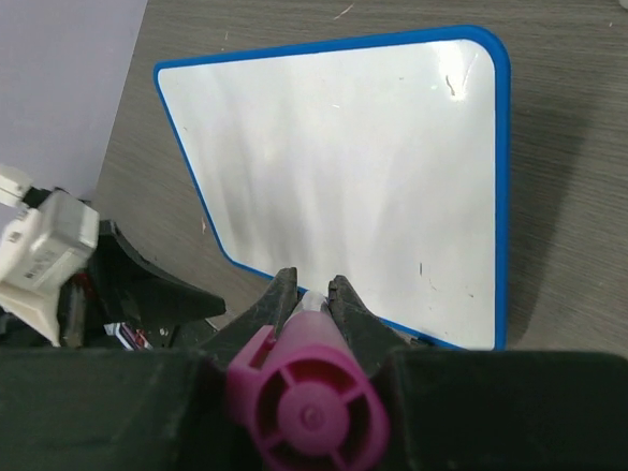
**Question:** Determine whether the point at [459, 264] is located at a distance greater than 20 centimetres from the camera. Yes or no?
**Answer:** Yes.

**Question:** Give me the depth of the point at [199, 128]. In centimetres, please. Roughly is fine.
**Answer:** Somewhere near 35 centimetres.

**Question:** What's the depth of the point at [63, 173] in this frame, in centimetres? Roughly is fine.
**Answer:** 74 centimetres, roughly.

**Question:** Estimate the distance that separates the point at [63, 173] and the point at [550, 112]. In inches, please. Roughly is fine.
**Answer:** Roughly 30 inches in a straight line.

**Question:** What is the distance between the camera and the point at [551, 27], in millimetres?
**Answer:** It's about 293 millimetres away.

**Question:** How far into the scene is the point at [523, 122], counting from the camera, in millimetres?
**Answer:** About 301 millimetres from the camera.

